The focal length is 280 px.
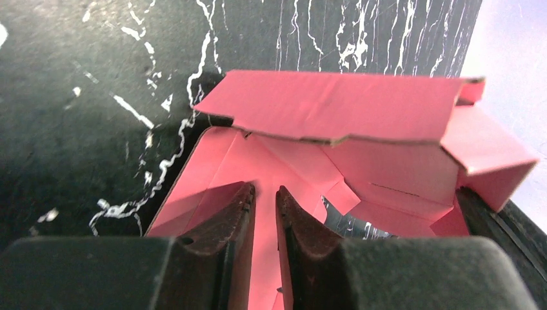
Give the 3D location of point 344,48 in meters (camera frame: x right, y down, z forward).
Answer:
(0.053, -0.076, 0.192)

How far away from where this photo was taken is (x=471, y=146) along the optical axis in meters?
0.07

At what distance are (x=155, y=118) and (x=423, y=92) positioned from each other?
0.286ft

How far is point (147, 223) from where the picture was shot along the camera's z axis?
0.370 ft

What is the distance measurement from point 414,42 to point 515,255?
0.26 metres

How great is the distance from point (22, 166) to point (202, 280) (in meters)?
0.07

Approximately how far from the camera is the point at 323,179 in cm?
19.7

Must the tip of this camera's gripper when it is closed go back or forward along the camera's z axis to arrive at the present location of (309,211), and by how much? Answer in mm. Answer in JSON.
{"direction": "forward", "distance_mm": 60}

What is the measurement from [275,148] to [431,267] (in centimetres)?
11.8

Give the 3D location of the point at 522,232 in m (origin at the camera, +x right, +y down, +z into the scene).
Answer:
(0.104, 0.031, 0.113)

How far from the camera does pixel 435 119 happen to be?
61 millimetres

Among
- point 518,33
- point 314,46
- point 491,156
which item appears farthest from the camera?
point 518,33

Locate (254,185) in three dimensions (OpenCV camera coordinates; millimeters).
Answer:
(-7, 15, 149)

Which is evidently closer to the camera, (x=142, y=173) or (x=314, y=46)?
(x=142, y=173)

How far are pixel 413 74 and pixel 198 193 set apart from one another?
30.9 cm

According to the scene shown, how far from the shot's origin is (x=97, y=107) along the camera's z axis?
0.286 feet

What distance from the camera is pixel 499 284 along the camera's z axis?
3.1 cm

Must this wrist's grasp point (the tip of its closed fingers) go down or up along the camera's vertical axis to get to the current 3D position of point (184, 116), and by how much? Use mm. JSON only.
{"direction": "up", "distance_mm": 34}

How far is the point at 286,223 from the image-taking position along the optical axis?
93 millimetres

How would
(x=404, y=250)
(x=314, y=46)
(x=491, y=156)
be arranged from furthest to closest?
(x=314, y=46), (x=491, y=156), (x=404, y=250)

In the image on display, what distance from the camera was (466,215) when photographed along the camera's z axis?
0.430 feet

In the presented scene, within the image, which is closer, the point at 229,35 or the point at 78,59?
the point at 78,59

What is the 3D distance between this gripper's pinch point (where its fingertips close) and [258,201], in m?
0.01

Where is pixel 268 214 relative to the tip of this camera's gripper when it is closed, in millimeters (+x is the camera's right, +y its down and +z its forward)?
(2, 17, 19)

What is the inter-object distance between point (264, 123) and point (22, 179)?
0.231 feet

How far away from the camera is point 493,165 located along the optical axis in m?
0.07
